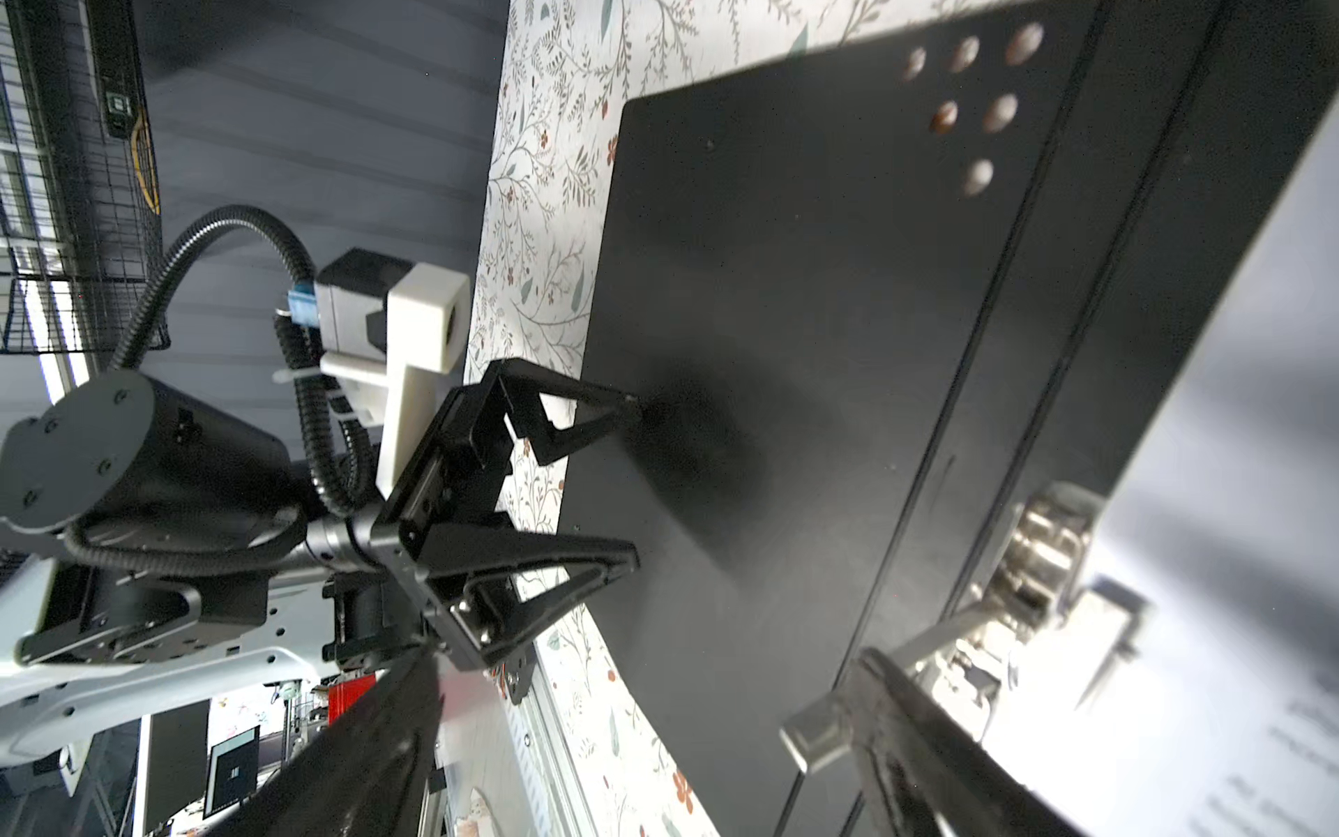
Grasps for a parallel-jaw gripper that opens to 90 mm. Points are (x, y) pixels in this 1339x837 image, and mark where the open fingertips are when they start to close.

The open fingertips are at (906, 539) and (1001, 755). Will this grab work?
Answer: Yes

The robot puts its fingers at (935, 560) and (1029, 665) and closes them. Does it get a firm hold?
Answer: No

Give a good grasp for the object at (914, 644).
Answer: [[906, 586], [990, 689]]

